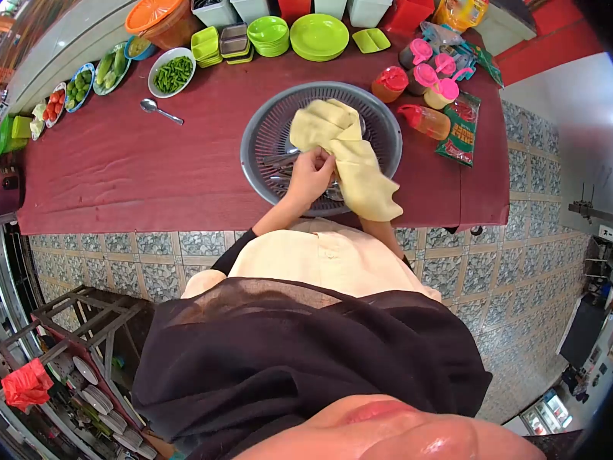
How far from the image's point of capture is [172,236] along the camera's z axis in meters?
1.411

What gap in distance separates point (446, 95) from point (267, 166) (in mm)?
488

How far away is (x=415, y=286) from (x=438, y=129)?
0.431m

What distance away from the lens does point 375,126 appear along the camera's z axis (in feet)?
1.611

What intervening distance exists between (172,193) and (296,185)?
0.423m

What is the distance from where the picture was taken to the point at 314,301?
20.4 cm

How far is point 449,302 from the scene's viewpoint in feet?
4.973

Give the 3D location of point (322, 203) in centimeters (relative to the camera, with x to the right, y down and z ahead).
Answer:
(3.6, -5.9, 53.2)

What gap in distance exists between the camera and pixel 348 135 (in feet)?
1.147

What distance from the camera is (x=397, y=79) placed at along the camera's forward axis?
0.423 metres

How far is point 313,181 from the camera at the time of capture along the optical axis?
354 mm

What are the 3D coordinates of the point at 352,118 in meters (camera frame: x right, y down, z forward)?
(0.075, -0.173, 0.336)

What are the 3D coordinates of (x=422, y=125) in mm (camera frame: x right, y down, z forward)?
(294, -256, 494)

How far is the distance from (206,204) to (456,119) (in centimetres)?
74.0

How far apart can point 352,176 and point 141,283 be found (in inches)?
73.52

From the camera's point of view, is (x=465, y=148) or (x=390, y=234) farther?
(x=465, y=148)

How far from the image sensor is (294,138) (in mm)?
393

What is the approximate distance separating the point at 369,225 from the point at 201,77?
0.579 metres

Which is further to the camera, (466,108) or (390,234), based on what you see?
(466,108)

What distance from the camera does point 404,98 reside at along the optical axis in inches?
21.63
